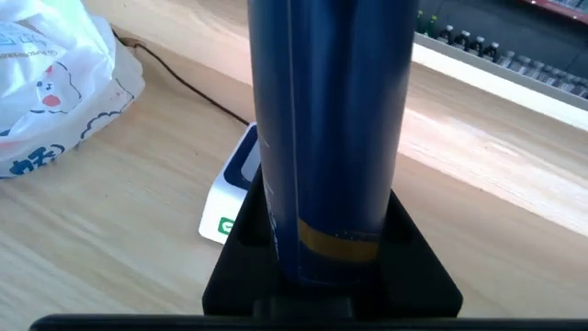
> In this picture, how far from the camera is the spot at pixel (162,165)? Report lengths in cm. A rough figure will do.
31
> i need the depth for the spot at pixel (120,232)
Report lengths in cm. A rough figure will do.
24
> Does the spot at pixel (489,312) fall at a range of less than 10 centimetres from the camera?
no
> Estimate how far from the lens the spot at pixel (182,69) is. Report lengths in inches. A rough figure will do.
20
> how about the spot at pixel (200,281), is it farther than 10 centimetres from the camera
yes
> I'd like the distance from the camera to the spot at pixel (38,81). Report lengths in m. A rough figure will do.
0.24
